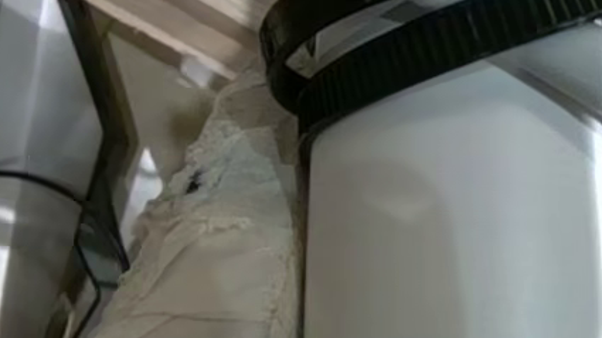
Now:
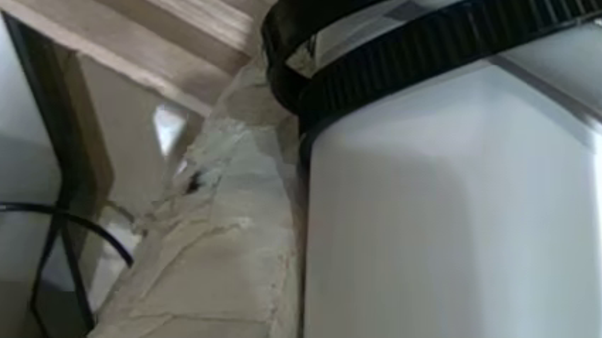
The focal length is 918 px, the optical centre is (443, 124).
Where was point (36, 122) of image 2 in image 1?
[83, 87]
